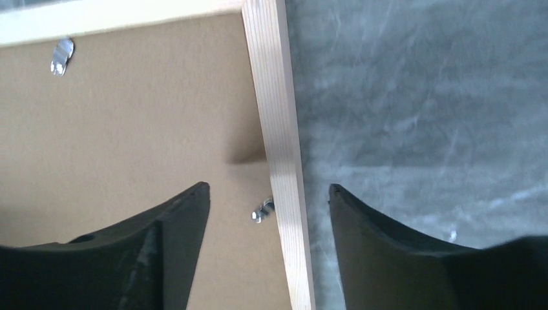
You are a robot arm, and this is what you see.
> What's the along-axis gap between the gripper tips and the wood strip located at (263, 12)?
Around 4.2 centimeters to go.
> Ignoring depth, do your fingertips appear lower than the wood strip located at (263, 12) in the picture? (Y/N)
Y.
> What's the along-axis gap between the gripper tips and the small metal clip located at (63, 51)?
Around 6.6 centimeters to go.
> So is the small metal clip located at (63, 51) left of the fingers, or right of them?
The answer is left.
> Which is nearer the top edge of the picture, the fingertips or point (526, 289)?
The fingertips are closer to the top edge than point (526, 289).
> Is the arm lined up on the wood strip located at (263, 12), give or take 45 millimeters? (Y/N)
N.
